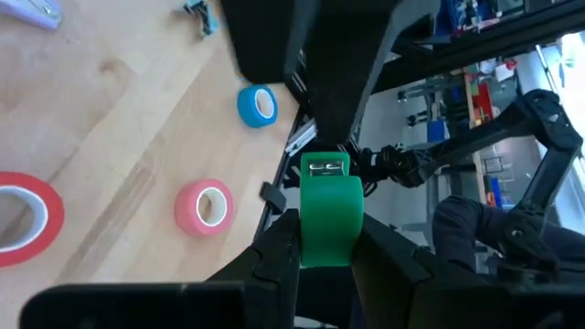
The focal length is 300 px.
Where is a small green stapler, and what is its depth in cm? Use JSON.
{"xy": [326, 197], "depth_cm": 8.6}
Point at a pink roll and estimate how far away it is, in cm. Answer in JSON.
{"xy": [206, 206], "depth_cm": 34.1}
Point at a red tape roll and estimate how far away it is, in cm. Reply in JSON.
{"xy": [18, 219], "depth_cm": 21.0}
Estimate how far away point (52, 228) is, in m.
0.206
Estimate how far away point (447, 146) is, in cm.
62.2
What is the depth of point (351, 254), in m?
0.093
